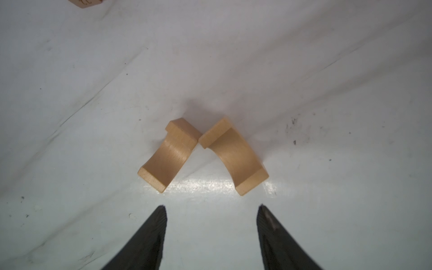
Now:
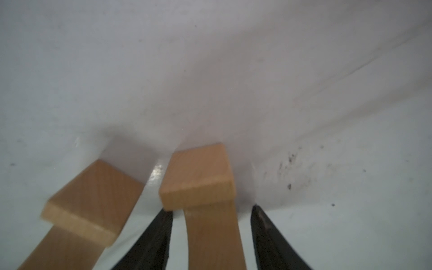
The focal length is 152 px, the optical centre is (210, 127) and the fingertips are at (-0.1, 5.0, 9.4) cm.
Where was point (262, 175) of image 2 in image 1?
[275, 132]
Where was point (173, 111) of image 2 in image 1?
[223, 90]
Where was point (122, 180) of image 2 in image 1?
[193, 128]
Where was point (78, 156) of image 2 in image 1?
[171, 115]
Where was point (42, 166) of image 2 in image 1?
[153, 120]
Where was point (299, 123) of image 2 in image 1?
[296, 98]
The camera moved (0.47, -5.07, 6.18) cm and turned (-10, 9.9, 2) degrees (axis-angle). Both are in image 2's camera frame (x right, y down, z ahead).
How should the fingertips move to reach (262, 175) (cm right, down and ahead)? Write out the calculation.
In image 1: (275, 132)
Lens distortion: small
Without the rotation = (275, 132) rotated by (10, -9.9, -2) degrees = (246, 104)
Shift in y = 104 - 175 = -71 px
Pixels from centre = 104 - 127 = -23 px
Depth = (focal length × move down - pixels from centre × move ahead) / shift = (152 × (-5.07) - (-23) × 6.18) / (-71) = (-770.64 - (-142.14)) / (-71) = -628.5 / (-71) = 8.9 cm
Right of the camera ≈ 3.0 cm
Down from the camera ≈ 2.6 cm
Offset = (right, down, depth) - fingertips = (3.0, 2.6, 8.9) - (-0.1, 5.0, 9.4) = (3.1, -2.4, -0.5) cm
Between the fingers? no
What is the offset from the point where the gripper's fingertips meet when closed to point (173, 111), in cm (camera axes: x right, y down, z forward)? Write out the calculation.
In image 1: (223, 90)
Lens distortion: small, but non-square pixels can throw off triangulation
Depth by eye ≈ 7.8 cm
Right of the camera = (x - centre x) × depth / focal length = (173 - 210) × 7.8 / 152 = -1.9 cm
Down from the camera = (y - centre y) × depth / focal length = (111 - 127) × 7.8 / 152 = -0.8 cm
Offset = (right, down, depth) - fingertips = (-1.9, -0.8, 7.8) - (-0.1, 5.0, 9.4) = (-1.8, -5.8, -1.6) cm
Between the fingers? no
